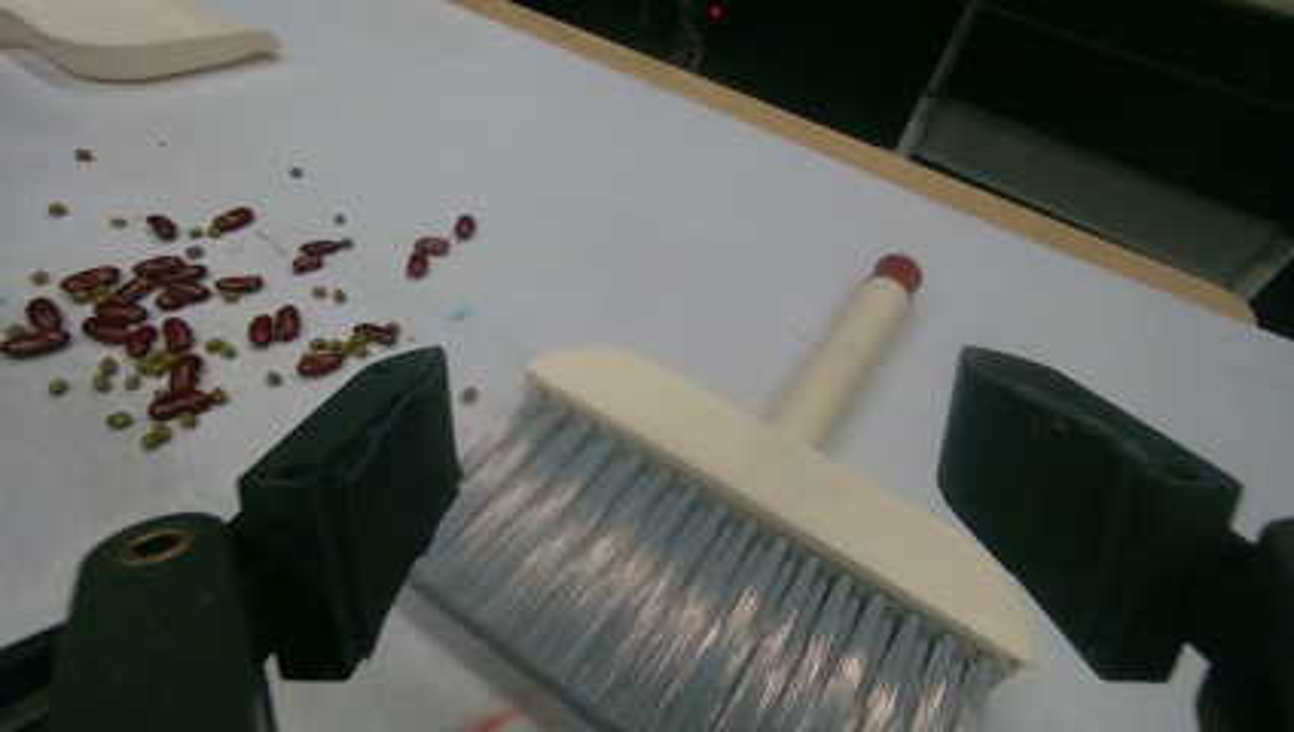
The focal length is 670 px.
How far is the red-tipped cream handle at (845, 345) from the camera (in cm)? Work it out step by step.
Physical size ≈ 2.2 cm
Endpoints: (828, 334), (874, 365)
Size in pixels = √((874 - 828)² + (365 - 334)²) = 55 px
Depth = focal length × physical size / size in pixels = 670 × 2.2 / 55 = 26.8 cm
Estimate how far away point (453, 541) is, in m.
0.18
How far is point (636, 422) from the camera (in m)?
0.20
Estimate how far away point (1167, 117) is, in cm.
132.2
